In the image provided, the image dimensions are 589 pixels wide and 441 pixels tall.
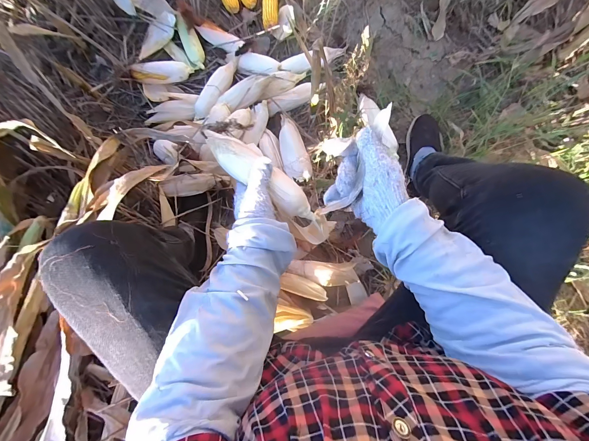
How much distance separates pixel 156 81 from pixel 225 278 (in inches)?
31.47

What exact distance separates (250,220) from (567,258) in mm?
396

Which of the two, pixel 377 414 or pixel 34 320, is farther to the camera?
pixel 34 320

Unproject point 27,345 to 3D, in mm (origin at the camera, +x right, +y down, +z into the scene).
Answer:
(-470, 219, 477)

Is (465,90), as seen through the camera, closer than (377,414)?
No

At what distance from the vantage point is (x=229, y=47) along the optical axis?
0.893 meters

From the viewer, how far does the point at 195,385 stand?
0.932 feet

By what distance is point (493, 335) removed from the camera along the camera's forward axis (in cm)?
28.5

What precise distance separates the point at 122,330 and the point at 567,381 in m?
0.454

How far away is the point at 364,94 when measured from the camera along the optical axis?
0.832 meters

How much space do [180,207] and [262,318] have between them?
544mm

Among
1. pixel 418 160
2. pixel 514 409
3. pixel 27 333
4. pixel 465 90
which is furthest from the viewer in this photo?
pixel 465 90

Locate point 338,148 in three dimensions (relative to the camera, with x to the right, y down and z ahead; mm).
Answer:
(64, -102, 389)

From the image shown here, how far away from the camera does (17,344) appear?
45.6 cm

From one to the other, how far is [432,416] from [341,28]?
1013 mm

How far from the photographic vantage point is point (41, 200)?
0.658 meters

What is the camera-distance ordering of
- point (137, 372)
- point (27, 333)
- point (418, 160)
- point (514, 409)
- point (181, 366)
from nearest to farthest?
point (514, 409)
point (181, 366)
point (137, 372)
point (27, 333)
point (418, 160)

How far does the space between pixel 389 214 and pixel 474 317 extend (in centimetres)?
14.5

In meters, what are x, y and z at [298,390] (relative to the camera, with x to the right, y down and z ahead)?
(0.003, 0.155, 0.249)

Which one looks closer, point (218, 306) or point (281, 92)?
point (218, 306)

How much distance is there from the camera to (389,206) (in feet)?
1.151

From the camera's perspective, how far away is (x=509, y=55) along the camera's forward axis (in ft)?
2.578

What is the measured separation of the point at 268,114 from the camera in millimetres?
852
